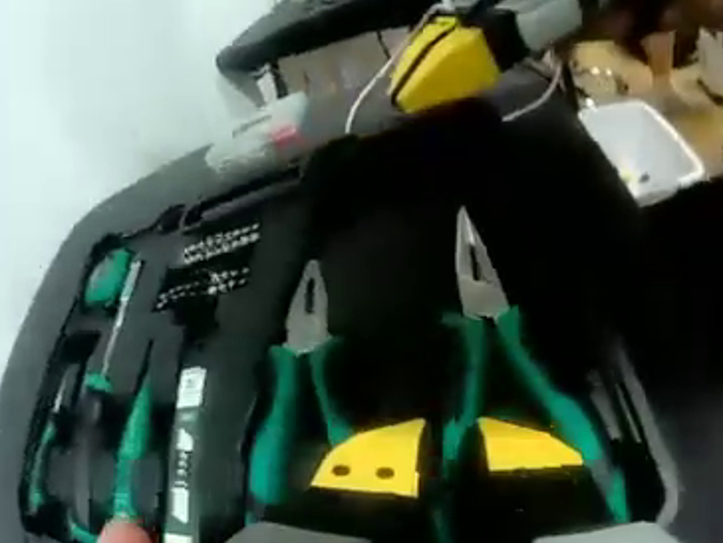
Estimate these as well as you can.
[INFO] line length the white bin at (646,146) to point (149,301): 136.1cm.
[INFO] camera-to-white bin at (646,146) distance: 105.6cm.
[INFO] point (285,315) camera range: 20.8cm.
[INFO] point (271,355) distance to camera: 19.4cm.
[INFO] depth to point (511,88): 31.8cm.
